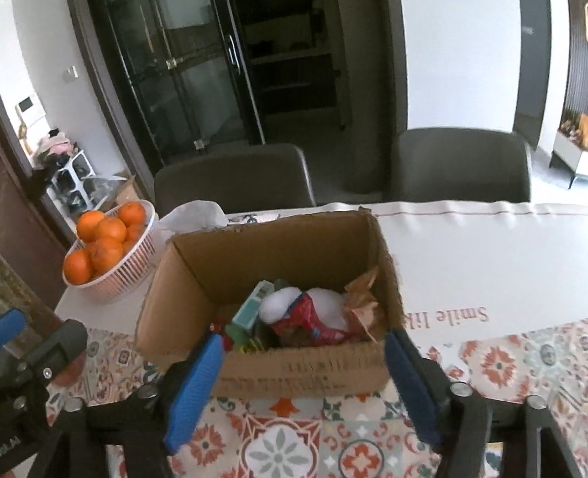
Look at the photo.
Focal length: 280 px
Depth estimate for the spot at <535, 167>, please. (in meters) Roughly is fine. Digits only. 1.8
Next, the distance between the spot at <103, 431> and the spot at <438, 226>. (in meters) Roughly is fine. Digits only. 0.5
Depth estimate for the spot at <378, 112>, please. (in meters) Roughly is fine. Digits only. 1.4
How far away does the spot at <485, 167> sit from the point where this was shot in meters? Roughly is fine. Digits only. 0.5
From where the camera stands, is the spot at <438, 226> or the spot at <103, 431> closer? spot at <103, 431>
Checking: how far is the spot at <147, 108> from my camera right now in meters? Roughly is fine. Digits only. 1.3
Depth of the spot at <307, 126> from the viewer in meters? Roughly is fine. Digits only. 2.8
